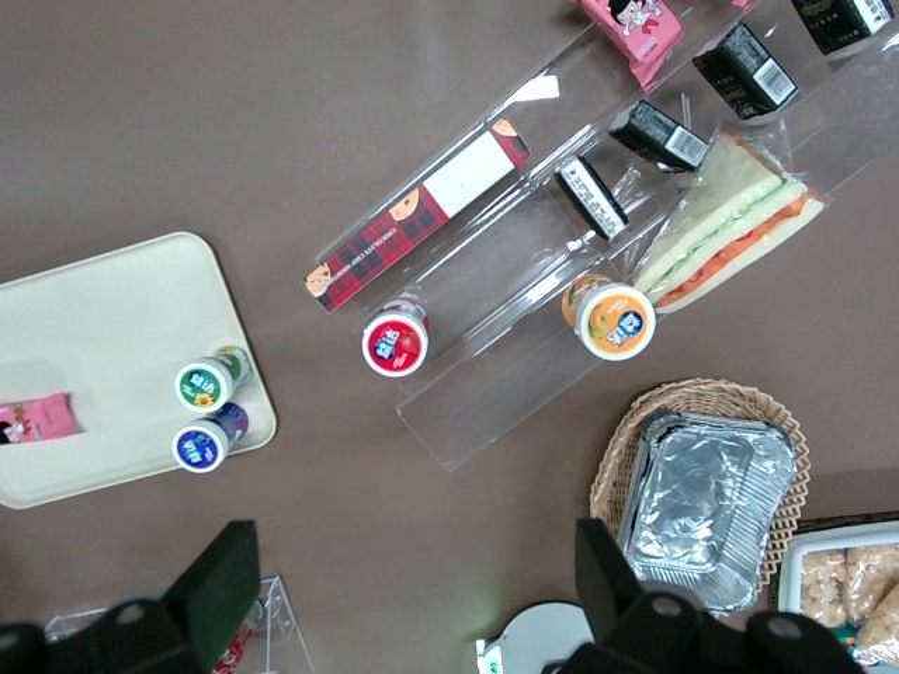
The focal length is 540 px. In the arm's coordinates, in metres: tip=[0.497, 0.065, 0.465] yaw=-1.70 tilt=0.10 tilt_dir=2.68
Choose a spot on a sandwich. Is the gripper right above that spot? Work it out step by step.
Sandwich: pixel (745, 207)
Where the gripper would land: (462, 291)
Error right in the image ≈ 0.197 m
Error up in the image ≈ 0.088 m
Image right, in the arm's axes = (cos(yaw), sin(yaw)) = (cos(-1.70), sin(-1.70)) = (-0.129, -0.992)
Image up, in the arm's axes = (-sin(yaw), cos(yaw)) = (0.992, -0.129)
Move = error right × image right + error up × image up = 0.197 × (-0.129, -0.992) + 0.088 × (0.992, -0.129) = (0.062, -0.207) m
Goal = tip + move = (0.497, 0.065) + (0.062, -0.207) = (0.559, -0.142) m
Length of the move = √(0.062² + (-0.207)²) = 0.216 m
Lined up (within 0.02 m)? 0.216 ≥ 0.02, so no
